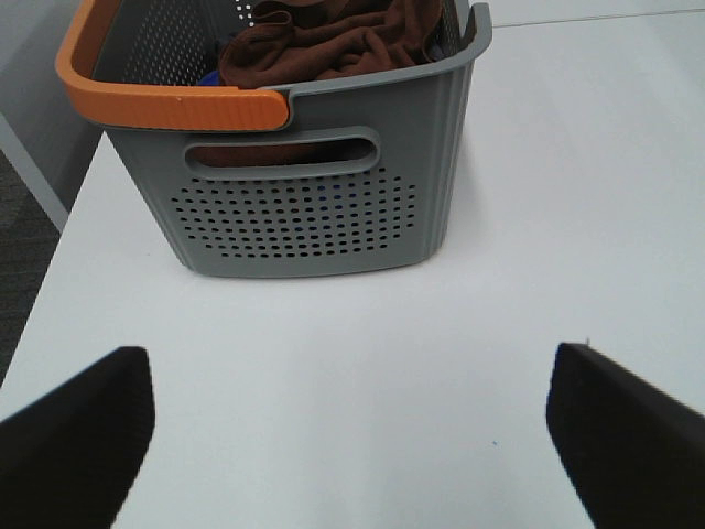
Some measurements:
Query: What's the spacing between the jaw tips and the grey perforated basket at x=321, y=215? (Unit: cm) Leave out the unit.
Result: 26.9
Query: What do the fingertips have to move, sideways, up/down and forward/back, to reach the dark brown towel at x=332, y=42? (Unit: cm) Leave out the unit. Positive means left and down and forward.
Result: [1.0, -6.5, 38.1]
